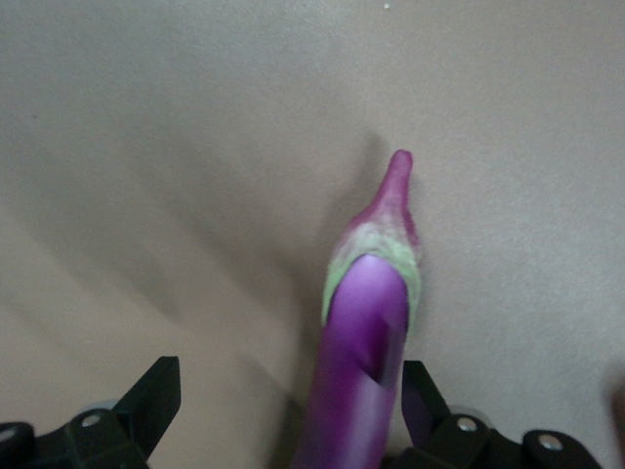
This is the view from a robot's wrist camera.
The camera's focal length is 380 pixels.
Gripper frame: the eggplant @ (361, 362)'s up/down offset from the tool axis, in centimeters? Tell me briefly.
2.0 centimeters up in the tool frame.
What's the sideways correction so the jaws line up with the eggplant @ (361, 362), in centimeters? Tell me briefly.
It's 2.7 centimeters to the right.
